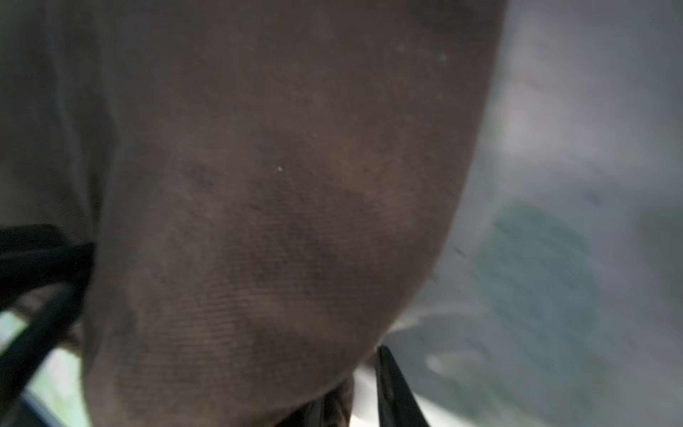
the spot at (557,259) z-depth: 2.7 inches
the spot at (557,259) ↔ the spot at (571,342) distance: 1.0 inches
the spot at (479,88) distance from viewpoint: 2.7 inches
